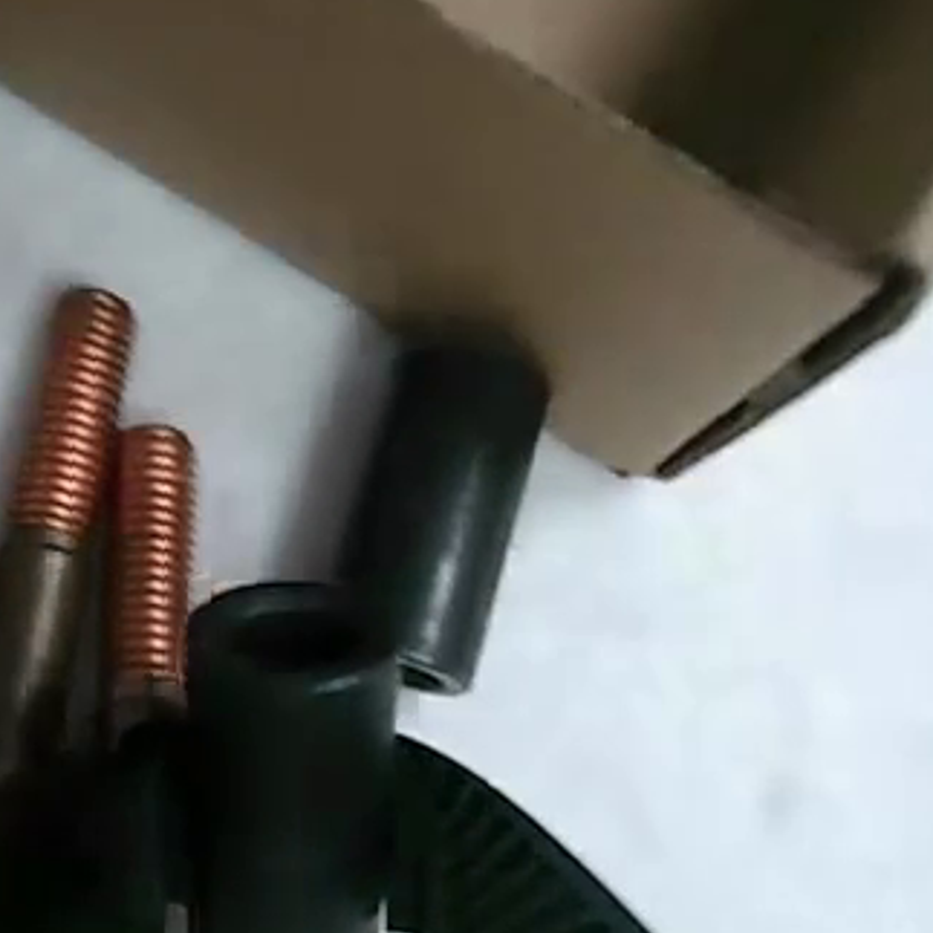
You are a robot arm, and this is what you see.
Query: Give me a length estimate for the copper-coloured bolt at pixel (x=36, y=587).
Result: 2.1 inches.
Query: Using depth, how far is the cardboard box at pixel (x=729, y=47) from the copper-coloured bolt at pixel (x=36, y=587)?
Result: 4.2 inches.
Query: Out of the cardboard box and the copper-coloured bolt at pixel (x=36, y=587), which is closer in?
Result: The copper-coloured bolt.
